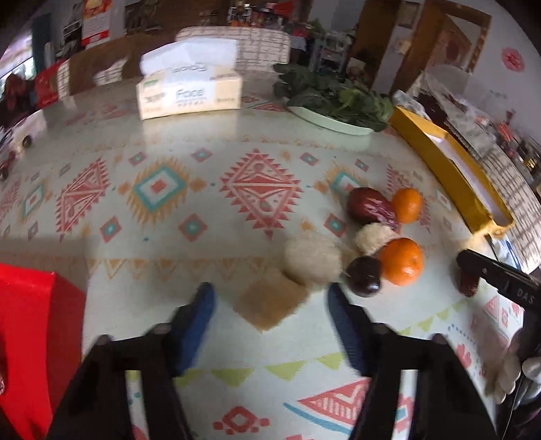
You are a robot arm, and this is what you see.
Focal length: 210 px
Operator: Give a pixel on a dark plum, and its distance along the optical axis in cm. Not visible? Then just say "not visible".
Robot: 364,275, 12 cm
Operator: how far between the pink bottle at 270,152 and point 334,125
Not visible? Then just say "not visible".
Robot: not visible
